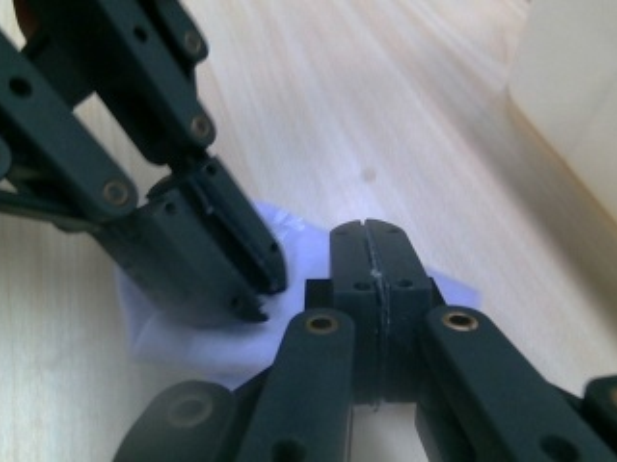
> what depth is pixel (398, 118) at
around 0.179 metres
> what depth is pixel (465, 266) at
around 0.142 metres
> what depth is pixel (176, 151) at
around 0.107 metres
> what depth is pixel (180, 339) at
around 0.107 metres
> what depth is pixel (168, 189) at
around 0.104 metres
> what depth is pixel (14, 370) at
around 0.138 metres
